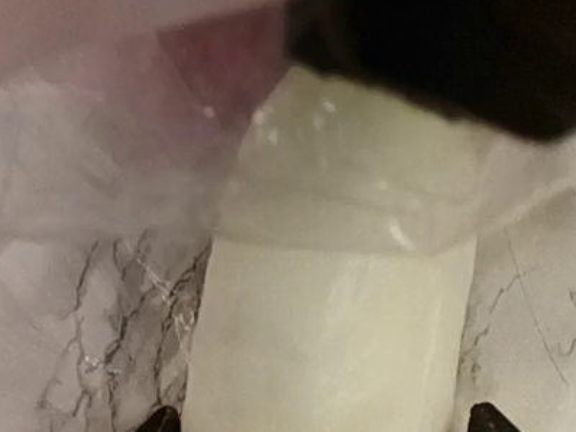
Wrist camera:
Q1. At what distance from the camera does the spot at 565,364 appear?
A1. 115 millimeters

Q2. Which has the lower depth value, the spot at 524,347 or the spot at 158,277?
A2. The spot at 524,347

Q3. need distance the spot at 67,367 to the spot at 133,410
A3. 28 millimeters

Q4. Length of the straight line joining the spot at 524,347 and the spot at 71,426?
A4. 133 millimeters

